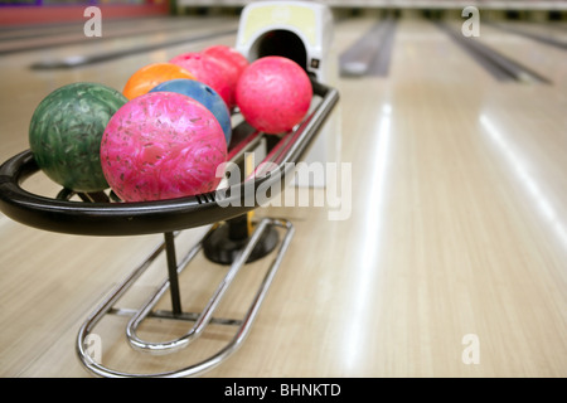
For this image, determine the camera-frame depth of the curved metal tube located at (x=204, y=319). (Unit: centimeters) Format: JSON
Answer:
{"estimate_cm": 167.8}
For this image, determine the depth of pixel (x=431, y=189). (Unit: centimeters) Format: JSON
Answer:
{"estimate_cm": 259.3}
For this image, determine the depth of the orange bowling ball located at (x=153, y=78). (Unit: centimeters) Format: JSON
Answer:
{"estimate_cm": 176.3}
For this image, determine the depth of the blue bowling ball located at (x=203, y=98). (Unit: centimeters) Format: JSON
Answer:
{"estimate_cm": 165.6}
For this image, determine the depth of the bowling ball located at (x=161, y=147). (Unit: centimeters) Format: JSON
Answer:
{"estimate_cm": 142.4}
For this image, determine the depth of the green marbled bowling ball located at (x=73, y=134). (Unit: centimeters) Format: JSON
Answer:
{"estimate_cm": 148.2}
